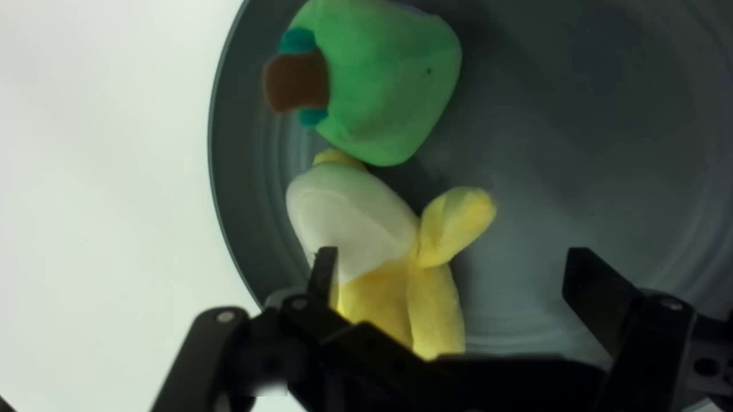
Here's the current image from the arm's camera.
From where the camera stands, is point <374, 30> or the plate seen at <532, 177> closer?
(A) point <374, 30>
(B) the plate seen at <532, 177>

(A)

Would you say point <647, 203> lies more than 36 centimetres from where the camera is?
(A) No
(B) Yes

(A)

